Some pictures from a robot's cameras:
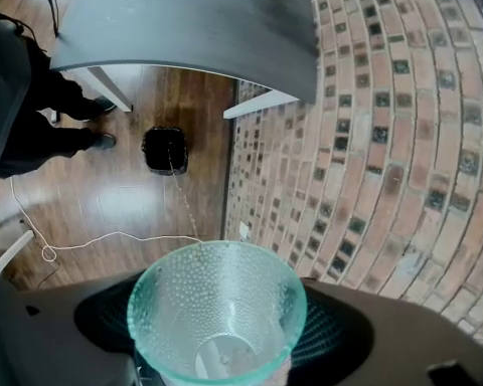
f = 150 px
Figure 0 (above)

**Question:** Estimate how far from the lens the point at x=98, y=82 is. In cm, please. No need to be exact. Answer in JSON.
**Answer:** {"result_cm": 31}

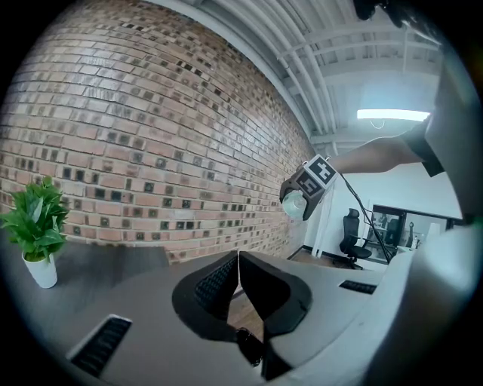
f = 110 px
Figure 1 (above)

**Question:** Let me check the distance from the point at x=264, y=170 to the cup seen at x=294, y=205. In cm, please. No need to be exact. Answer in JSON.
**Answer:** {"result_cm": 69}

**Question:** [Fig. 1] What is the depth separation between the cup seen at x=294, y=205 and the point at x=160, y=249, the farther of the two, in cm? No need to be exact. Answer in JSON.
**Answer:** {"result_cm": 11}

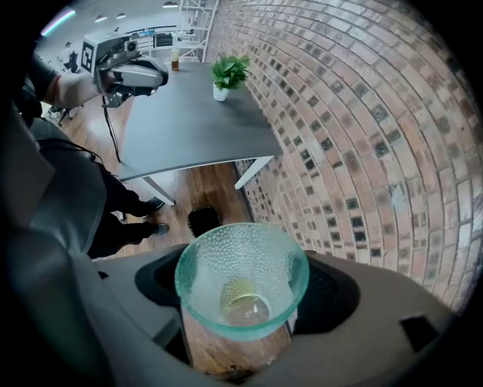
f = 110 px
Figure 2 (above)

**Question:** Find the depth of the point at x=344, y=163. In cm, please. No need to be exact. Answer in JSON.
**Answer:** {"result_cm": 34}

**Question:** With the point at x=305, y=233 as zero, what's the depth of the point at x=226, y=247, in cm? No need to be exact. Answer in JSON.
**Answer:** {"result_cm": -49}

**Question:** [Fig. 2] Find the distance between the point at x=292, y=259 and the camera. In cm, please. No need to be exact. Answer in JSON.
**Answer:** {"result_cm": 9}

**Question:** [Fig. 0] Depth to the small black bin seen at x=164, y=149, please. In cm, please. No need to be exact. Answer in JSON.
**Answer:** {"result_cm": 91}

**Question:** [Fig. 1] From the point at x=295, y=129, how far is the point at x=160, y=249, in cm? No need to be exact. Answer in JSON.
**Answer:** {"result_cm": 193}

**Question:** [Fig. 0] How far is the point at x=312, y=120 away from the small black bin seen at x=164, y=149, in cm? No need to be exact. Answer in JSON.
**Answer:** {"result_cm": 87}

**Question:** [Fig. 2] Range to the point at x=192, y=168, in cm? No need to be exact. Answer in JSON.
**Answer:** {"result_cm": 120}

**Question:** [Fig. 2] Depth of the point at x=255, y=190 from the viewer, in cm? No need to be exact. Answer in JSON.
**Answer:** {"result_cm": 103}

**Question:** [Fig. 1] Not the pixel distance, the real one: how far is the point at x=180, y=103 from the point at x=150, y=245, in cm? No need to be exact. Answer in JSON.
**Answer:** {"result_cm": 74}

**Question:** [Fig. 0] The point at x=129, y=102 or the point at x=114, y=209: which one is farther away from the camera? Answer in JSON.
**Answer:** {"result": "point at x=114, y=209"}

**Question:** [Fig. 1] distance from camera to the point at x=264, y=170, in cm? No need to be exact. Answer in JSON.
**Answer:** {"result_cm": 100}

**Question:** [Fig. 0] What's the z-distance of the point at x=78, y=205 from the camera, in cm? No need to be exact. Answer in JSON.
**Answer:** {"result_cm": 78}

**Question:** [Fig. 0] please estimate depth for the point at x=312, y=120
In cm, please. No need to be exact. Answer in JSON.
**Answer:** {"result_cm": 52}

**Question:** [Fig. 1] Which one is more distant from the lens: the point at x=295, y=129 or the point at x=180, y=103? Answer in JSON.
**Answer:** {"result": "point at x=295, y=129"}

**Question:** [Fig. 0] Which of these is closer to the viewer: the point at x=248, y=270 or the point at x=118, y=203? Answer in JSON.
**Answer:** {"result": "point at x=248, y=270"}

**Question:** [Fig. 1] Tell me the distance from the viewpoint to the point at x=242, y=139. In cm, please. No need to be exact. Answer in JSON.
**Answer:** {"result_cm": 77}

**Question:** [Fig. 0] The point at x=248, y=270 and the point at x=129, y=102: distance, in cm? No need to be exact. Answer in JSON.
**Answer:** {"result_cm": 116}

